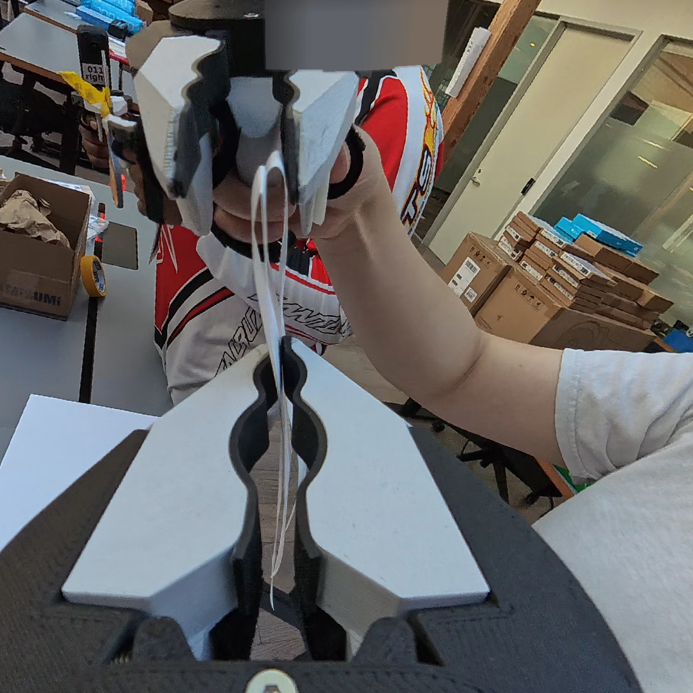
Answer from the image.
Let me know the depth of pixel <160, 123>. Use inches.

About 5.1 inches

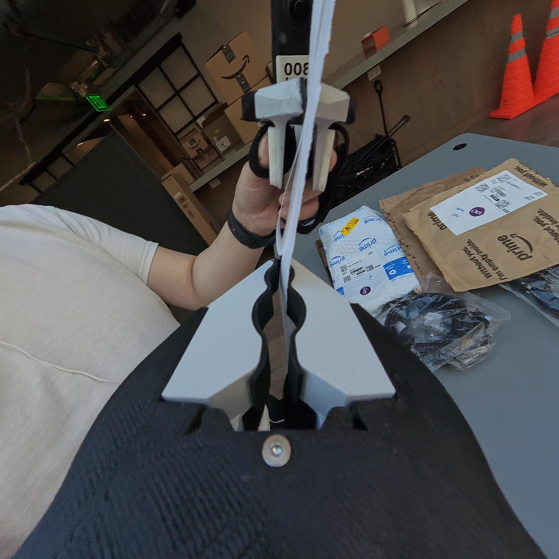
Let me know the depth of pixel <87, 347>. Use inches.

About 11.4 inches

